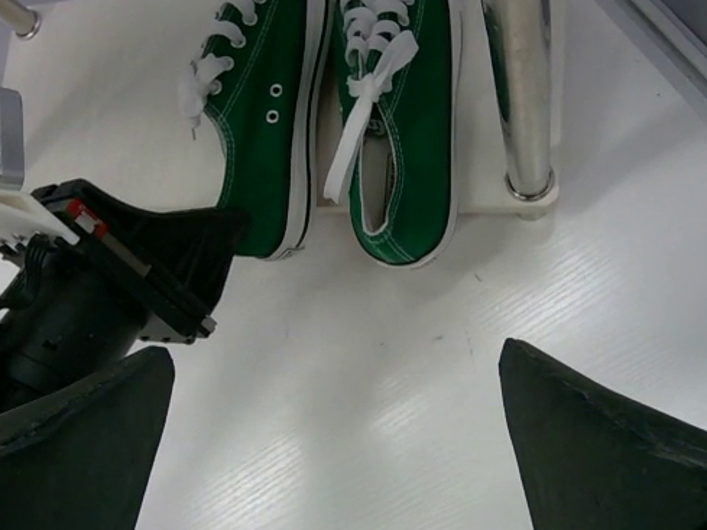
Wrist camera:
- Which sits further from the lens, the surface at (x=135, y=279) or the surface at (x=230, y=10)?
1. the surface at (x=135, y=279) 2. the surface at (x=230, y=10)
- 2
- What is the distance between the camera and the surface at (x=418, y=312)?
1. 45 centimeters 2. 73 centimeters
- 1
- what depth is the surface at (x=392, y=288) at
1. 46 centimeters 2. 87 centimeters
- 1
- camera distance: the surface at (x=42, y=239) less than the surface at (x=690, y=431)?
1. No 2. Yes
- 1
